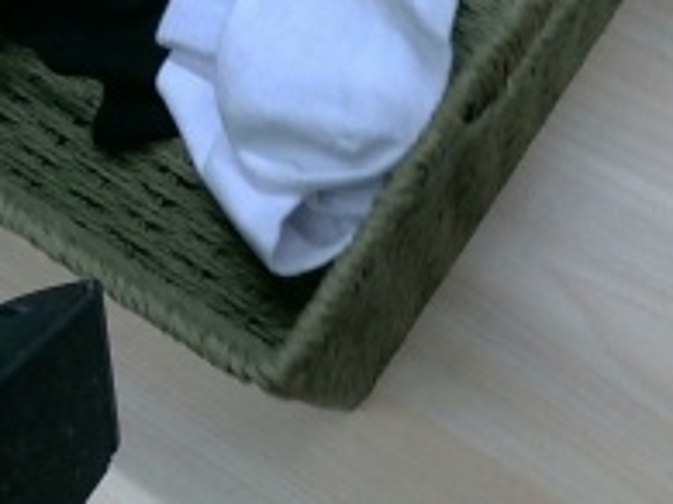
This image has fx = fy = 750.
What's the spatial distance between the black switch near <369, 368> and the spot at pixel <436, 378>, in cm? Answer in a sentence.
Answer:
The camera can't see the black switch from here.
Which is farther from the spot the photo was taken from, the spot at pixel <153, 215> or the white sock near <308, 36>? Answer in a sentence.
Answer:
Between the white sock near <308, 36> and the spot at pixel <153, 215>, the one that lies farther from the camera is the spot at pixel <153, 215>.
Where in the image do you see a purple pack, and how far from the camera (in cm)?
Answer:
I can't spot any purple pack.
